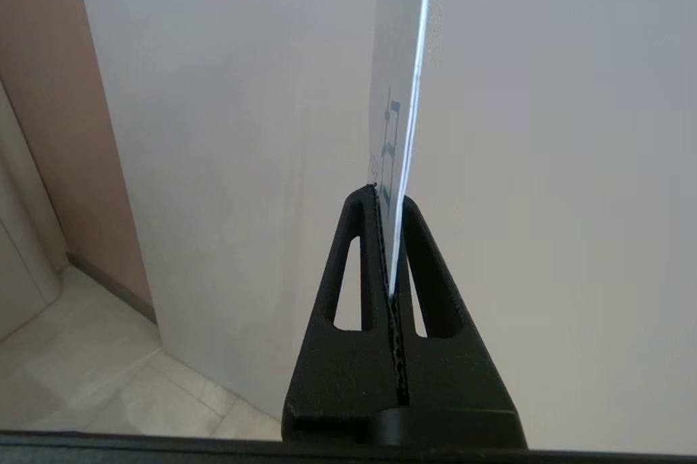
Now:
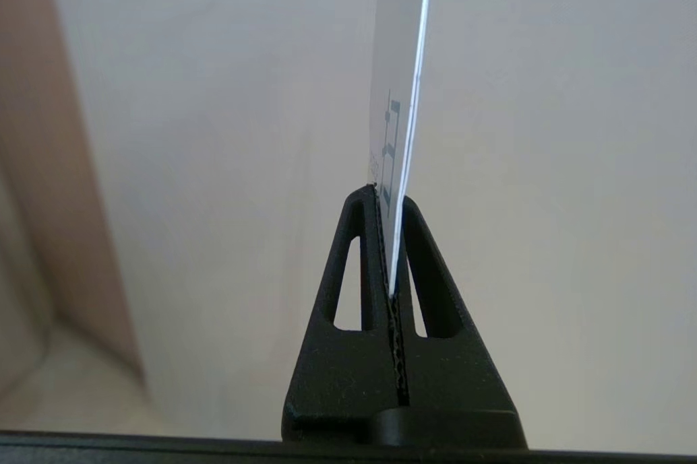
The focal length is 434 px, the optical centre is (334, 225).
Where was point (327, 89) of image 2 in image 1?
[354, 12]
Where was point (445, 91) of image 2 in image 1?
[481, 14]
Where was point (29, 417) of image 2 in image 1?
[46, 352]
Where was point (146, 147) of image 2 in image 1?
[162, 78]
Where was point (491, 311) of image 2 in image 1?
[509, 255]
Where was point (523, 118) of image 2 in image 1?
[563, 44]
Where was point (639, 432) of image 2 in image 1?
[649, 382]
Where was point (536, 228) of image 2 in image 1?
[565, 167]
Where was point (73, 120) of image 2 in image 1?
[86, 52]
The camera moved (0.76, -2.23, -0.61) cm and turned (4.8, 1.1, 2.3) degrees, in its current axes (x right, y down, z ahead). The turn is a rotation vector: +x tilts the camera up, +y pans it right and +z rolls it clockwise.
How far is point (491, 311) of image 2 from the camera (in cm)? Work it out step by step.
In image 1: (509, 255)
Lens distortion: small
Corrected for the turn = (509, 255) rotated by (-4.8, -1.1, -2.3) degrees = (503, 285)
Parallax in y = 285 - 311 = -26 px
Pixels from centre = 285 - 225 = 60 px
Depth = (focal length * move down - pixels from centre * move ahead) / parallax = (434 * (-2.23) - 60 * (-0.61)) / (-26) = (-967.82 - (-36.6)) / (-26) = -931.22 / (-26) = 35.8 cm
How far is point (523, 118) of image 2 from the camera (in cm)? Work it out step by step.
In image 1: (563, 44)
Lens distortion: small
Corrected for the turn = (563, 44) rotated by (-4.8, -1.1, -2.3) degrees = (539, 78)
Parallax in y = 78 - 118 = -40 px
Pixels from centre = 78 - 225 = -147 px
Depth = (focal length * move down - pixels from centre * move ahead) / parallax = (434 * (-2.23) - (-147) * (-0.61)) / (-40) = (-967.82 - 89.67) / (-40) = -1057.49 / (-40) = 26.4 cm
